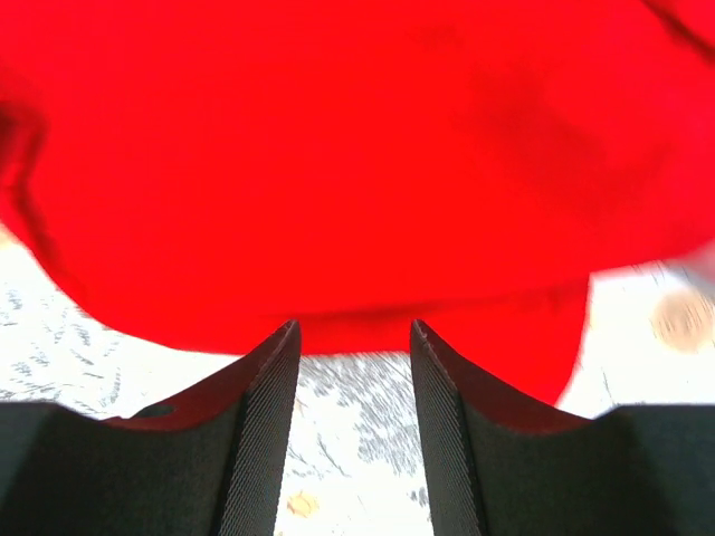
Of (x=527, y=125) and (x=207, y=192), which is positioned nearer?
(x=527, y=125)

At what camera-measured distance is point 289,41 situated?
22.5 cm

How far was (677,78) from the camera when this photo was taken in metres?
0.202

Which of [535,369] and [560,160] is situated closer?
[560,160]

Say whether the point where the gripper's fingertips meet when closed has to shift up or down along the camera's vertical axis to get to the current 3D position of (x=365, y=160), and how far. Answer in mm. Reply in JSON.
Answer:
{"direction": "up", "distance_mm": 78}

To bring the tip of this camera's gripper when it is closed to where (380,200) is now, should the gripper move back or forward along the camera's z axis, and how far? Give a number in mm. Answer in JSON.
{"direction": "forward", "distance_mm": 85}

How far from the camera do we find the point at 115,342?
263mm

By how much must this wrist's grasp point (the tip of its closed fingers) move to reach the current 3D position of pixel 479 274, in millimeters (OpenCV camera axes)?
(67, -19, 88)

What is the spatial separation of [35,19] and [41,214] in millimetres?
102

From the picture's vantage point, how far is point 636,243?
0.217 metres

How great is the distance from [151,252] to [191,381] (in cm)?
8.1

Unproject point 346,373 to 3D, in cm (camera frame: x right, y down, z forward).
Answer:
(-0.7, 6.0, 26.1)

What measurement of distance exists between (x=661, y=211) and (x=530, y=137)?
72 millimetres

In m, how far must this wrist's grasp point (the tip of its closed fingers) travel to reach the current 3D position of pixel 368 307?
0.096

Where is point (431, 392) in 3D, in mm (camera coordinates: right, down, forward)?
(16, 26, 97)

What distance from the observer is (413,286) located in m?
0.240

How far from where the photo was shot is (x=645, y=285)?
0.247m

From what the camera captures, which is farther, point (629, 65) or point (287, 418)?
point (629, 65)

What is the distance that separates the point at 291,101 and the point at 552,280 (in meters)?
0.169

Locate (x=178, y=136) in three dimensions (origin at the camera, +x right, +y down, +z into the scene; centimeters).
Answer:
(-9.8, -7.4, 23.7)

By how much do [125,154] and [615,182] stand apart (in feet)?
0.843

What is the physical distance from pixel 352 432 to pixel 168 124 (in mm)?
206

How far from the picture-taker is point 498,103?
219mm

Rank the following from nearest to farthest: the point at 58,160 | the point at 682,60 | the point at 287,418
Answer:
the point at 287,418
the point at 682,60
the point at 58,160

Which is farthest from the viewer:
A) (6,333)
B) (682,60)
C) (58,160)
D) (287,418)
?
(6,333)

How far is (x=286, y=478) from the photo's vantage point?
0.892 ft

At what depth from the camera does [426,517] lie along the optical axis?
0.273 m
